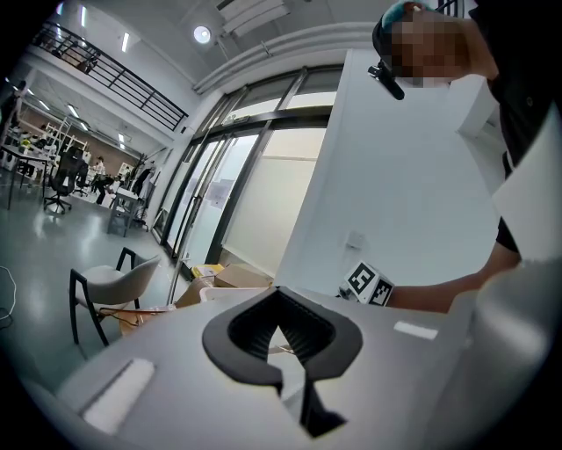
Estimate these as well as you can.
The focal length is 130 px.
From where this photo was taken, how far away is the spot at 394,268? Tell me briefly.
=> About 1.8 ft from the camera.
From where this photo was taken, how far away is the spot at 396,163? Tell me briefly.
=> About 2.1 ft from the camera.
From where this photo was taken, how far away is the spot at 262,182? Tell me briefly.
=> About 5.0 ft from the camera.
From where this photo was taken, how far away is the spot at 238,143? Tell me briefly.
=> About 6.4 ft from the camera.
